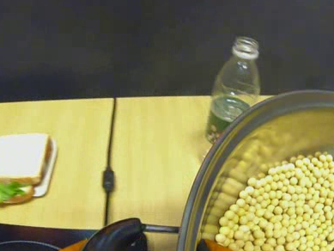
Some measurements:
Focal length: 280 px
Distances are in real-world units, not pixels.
line length the spot at (226, 203) to the spot at (61, 142): 33.7 centimeters
line length the spot at (309, 67) to the spot at (70, 231): 60.3 centimeters
line length the spot at (10, 157) to the spot at (77, 46): 28.0 centimeters
the spot at (70, 231) distance to camera: 26.5 centimeters
viewer distance to the spot at (226, 203): 16.8 centimeters
the spot at (204, 119) depth: 48.5 centimeters
